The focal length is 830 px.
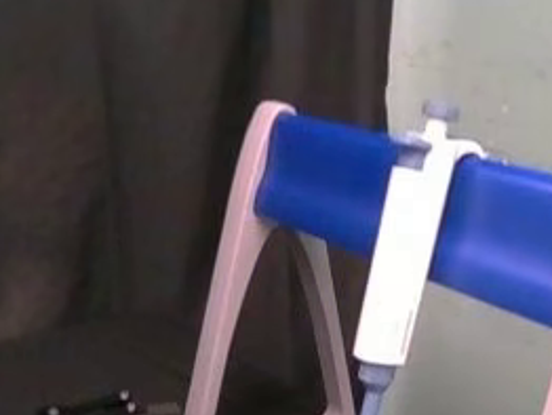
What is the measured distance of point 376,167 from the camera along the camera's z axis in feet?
1.59

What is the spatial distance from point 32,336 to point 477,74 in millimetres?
543

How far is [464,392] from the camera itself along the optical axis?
100.0cm

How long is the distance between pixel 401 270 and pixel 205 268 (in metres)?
0.56

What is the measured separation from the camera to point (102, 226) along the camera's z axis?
0.91 metres

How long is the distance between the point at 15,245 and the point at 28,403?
188mm

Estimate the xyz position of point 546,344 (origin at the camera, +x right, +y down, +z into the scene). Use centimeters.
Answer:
(30.3, 15.2, 89.3)

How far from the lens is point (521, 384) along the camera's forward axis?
36.53 inches

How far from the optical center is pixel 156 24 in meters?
0.87

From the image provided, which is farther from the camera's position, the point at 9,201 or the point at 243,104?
the point at 243,104

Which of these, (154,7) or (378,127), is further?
(378,127)

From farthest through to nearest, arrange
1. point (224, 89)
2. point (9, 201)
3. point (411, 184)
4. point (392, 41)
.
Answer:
point (392, 41)
point (224, 89)
point (9, 201)
point (411, 184)

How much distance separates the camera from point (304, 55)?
3.023 ft

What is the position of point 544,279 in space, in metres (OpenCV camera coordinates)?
(0.128, 0.034, 0.384)

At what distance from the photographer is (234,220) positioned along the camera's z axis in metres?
0.58

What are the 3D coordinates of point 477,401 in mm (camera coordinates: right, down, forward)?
(248, 238, 986)

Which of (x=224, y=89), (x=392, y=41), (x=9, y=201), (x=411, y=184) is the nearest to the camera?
(x=411, y=184)

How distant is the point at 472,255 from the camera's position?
1.378 ft

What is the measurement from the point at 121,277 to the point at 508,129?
0.45m

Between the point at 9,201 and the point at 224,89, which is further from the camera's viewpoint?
the point at 224,89

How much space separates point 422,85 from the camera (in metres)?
0.98

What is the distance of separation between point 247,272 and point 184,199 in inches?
14.28

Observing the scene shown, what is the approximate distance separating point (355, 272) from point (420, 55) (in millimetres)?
268
